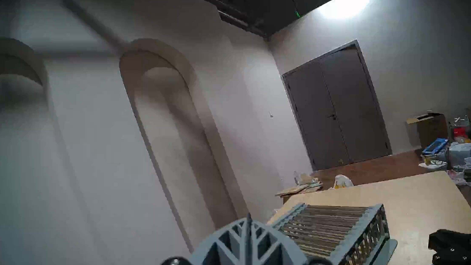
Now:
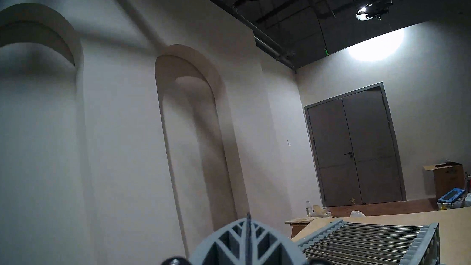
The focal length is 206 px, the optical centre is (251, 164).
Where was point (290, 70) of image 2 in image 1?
[262, 38]
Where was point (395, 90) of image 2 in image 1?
[370, 46]
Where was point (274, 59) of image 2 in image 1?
[244, 30]
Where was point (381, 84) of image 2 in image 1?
[356, 42]
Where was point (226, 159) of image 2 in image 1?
[209, 144]
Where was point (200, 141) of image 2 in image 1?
[180, 132]
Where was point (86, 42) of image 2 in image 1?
[49, 60]
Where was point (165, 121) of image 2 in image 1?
[141, 118]
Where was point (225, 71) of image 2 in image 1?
[193, 55]
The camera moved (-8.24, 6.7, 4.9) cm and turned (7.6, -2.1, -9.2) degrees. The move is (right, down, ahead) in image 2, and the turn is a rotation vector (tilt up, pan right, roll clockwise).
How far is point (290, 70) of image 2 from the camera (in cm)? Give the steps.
Match in image 1: (262, 38)
Lens distortion: too large to triangulate
Depth ≈ 437.1 cm
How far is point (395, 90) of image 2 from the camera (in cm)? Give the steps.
Match in image 1: (370, 46)
Lens distortion: too large to triangulate
Depth ≈ 333.6 cm
